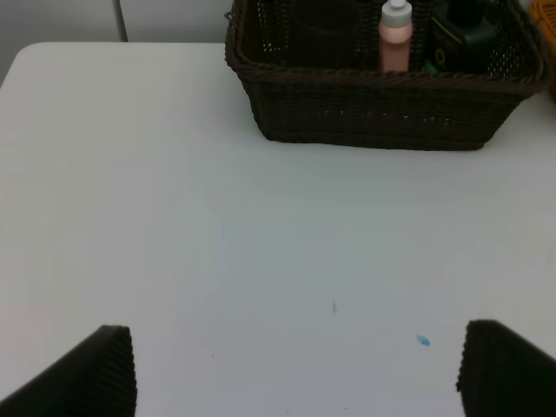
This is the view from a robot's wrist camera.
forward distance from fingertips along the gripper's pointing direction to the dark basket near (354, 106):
39.2 centimetres
